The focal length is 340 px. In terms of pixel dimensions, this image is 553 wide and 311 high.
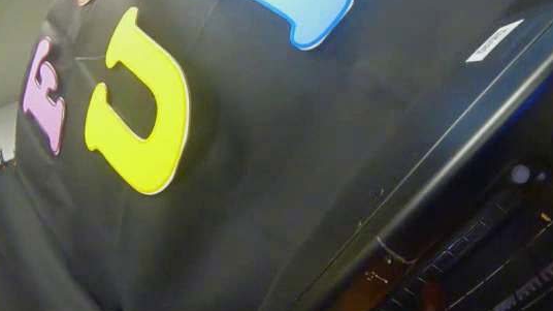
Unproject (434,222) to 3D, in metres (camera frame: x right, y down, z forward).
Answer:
(0.038, 0.019, 0.073)

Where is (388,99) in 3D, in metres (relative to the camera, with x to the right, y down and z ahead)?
(0.136, -0.081, 0.397)

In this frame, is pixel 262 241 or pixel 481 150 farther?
pixel 262 241

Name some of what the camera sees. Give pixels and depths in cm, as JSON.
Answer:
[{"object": "electric oven", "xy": [480, 153], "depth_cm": 6.4}]

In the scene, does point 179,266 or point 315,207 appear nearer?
point 315,207

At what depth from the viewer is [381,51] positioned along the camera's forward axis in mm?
387

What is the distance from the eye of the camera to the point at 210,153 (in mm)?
534

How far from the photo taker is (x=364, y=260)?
0.085m

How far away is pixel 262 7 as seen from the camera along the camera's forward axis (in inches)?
17.39

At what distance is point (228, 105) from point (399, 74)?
0.252m

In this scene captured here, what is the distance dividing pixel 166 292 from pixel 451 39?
2.410 ft

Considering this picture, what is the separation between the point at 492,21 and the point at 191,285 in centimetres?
72.7

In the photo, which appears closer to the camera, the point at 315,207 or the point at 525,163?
the point at 525,163

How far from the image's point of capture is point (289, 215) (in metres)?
0.506

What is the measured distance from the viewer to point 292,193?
49.1 cm

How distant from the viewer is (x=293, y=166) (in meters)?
0.479

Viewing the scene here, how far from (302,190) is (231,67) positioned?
0.230m

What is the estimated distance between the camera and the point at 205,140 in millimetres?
532
